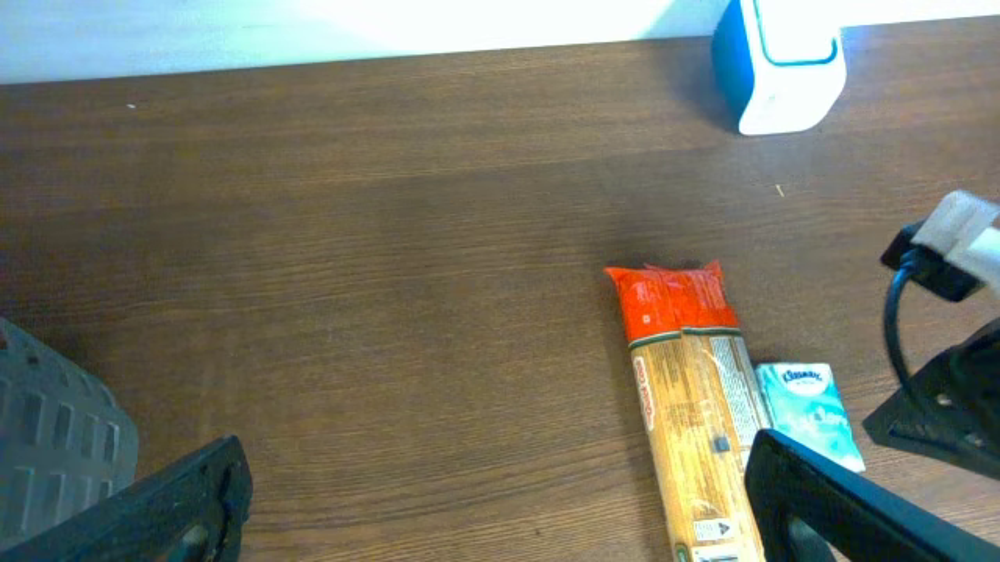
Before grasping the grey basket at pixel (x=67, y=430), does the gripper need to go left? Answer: Yes.
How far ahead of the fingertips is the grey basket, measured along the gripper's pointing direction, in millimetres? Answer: 127 millimeters.
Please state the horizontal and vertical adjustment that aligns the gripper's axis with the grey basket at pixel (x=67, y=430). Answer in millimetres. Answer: 223 millimeters left / 110 millimeters down.
